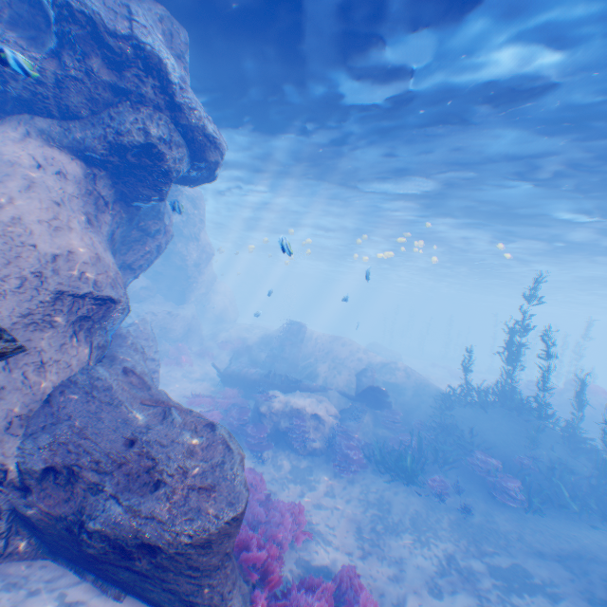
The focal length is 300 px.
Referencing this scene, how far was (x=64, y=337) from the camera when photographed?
611 centimetres

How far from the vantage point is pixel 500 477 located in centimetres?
1144

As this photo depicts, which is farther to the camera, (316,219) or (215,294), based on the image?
(215,294)

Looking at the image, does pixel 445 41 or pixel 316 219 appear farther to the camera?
pixel 316 219

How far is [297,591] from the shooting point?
6.06 m

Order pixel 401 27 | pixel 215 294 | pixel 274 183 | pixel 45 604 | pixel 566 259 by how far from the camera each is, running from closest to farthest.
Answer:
pixel 45 604 → pixel 401 27 → pixel 274 183 → pixel 566 259 → pixel 215 294

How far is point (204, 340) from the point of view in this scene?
94.3 feet

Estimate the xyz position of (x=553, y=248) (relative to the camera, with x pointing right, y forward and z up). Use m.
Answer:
(18.55, 22.53, 4.12)

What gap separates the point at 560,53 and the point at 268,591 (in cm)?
1399

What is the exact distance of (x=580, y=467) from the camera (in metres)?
12.4

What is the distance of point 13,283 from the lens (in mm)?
5645

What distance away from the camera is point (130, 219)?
961 centimetres

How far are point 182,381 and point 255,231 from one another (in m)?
21.5

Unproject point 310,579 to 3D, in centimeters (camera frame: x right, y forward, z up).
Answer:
(16, 662, -601)

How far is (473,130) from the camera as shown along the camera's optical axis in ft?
35.8

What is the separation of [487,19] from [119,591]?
13627 mm

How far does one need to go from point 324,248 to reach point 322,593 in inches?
1384

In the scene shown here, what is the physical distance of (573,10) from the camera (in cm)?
649

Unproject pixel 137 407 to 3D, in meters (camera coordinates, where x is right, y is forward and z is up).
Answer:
(-3.23, 5.88, -2.01)

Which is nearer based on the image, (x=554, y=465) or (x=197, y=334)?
(x=554, y=465)

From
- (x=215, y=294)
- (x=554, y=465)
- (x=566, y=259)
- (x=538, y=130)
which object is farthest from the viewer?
(x=215, y=294)

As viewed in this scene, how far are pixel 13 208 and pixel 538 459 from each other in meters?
18.3

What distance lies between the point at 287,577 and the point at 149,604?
11.0 feet
